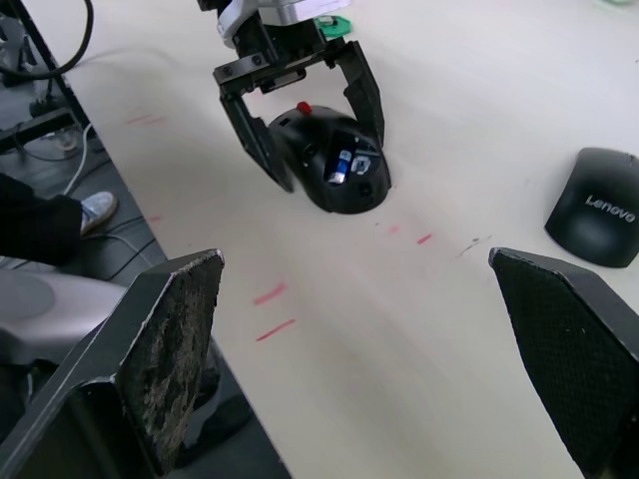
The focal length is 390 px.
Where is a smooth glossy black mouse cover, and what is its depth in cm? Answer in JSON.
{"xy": [335, 159], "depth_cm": 24.9}
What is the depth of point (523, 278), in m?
0.087
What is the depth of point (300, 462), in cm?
16.7
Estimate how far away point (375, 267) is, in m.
0.229
